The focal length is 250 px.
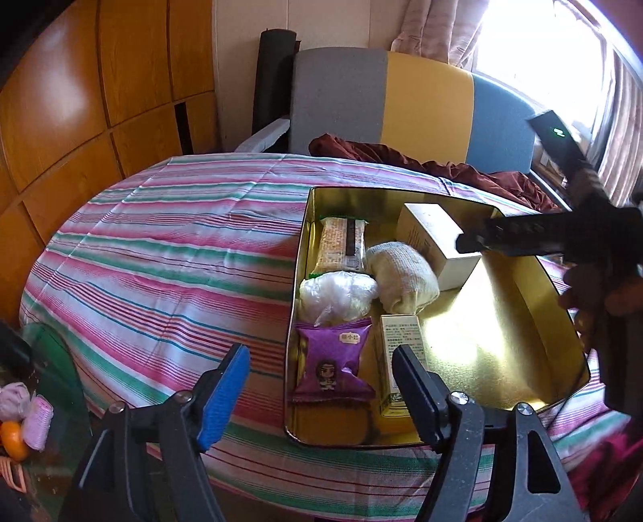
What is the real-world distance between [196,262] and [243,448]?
21.6 cm

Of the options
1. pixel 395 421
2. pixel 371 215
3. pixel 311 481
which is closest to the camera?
pixel 311 481

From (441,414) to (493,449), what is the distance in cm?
15.6

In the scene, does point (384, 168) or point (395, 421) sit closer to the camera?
point (395, 421)

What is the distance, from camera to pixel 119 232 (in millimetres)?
321

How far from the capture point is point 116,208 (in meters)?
0.382

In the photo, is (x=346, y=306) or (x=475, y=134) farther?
(x=475, y=134)

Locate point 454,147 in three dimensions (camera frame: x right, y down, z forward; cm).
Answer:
(55.3, -55.1, 80.1)

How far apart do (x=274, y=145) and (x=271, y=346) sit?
89.1cm

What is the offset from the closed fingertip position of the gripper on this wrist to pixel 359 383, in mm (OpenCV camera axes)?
(26, 33, 22)

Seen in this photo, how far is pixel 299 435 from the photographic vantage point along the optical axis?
0.153 metres

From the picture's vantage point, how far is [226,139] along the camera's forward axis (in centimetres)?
119.1

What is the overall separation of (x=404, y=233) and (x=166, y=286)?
0.281 metres

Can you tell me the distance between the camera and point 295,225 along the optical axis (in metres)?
0.319

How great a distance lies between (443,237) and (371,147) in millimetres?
460

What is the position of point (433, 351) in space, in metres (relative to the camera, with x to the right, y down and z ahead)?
(0.102, 0.063, 0.199)

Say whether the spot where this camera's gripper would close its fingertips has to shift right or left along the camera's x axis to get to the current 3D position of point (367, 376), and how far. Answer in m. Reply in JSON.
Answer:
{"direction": "right", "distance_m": 0.036}

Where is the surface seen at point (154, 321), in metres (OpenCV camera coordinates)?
(-0.171, 0.042, 0.212)

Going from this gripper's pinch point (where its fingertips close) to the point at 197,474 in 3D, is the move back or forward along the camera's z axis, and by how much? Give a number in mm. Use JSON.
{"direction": "back", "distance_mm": 87}

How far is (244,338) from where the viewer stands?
0.681 feet

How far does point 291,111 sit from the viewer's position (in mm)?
842

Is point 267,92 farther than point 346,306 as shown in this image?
Yes

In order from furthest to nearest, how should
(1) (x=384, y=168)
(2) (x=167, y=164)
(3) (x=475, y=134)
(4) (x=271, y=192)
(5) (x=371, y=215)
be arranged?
(3) (x=475, y=134) → (2) (x=167, y=164) → (1) (x=384, y=168) → (4) (x=271, y=192) → (5) (x=371, y=215)

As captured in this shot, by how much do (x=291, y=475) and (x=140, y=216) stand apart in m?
0.455

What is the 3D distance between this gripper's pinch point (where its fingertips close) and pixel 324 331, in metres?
0.046

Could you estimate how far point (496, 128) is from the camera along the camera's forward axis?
2.287 feet

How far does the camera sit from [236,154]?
0.518 m
